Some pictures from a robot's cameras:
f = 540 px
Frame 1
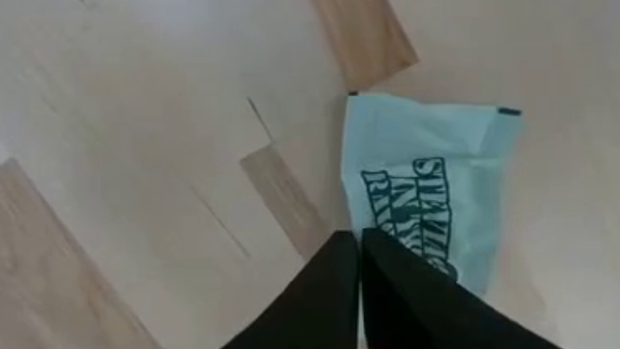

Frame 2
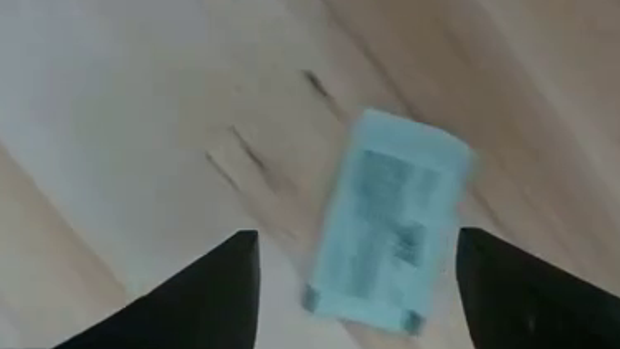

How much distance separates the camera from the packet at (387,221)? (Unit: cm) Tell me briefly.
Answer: Depth: 15.1 cm.
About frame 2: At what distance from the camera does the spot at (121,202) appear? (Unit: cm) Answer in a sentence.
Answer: It's roughly 15.4 cm from the lens.
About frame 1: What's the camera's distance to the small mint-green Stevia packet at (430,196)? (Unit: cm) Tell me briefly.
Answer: Roughly 10.6 cm from the viewpoint.
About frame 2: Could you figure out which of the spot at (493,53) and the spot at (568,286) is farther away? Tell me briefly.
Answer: Probably the spot at (493,53).
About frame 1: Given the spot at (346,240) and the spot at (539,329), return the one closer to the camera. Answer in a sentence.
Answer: The closer one is the spot at (346,240).
